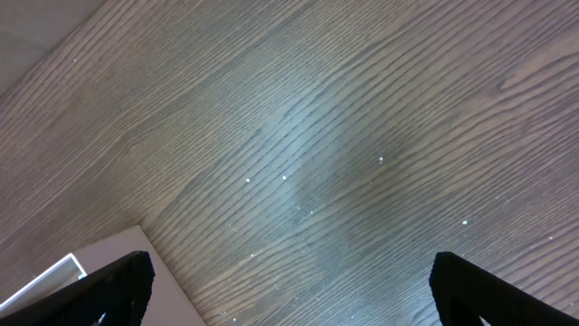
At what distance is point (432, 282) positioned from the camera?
0.308 ft

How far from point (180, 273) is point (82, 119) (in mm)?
241

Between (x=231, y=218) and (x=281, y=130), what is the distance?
0.126 metres

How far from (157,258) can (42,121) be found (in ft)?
0.808

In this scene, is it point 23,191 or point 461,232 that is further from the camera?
point 23,191

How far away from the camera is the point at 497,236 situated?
12.76 inches

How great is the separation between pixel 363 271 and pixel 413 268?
5.8 cm

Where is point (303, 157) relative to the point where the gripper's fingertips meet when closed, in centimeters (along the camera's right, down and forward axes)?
(2.0, -4.0, 25.5)

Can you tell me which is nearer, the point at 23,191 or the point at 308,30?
the point at 308,30

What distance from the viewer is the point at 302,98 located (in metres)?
0.347

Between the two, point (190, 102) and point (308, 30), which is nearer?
point (308, 30)

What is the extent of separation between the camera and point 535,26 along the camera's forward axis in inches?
12.19

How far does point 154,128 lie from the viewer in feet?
1.228

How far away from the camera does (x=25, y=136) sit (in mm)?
401

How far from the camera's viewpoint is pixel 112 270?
7.8 cm

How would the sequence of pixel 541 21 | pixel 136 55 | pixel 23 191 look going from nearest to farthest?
1. pixel 541 21
2. pixel 136 55
3. pixel 23 191

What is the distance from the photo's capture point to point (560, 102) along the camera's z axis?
310 millimetres

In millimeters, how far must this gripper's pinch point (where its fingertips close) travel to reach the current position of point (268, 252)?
278

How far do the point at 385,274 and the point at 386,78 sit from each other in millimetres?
228

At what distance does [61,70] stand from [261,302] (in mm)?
403

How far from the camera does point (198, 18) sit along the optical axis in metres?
0.359

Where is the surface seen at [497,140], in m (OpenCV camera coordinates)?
(0.231, -0.023, 0.320)

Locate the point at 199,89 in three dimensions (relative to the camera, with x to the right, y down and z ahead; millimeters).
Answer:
(-108, -90, 364)

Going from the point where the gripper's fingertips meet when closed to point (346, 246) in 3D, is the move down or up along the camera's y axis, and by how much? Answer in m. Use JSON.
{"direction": "down", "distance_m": 0.066}

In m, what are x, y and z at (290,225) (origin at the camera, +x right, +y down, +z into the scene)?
(0.005, 0.078, 0.356)

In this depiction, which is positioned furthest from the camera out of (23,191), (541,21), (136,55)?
(23,191)

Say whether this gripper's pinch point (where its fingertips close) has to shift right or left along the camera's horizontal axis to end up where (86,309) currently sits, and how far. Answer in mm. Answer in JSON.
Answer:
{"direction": "left", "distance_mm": 47}
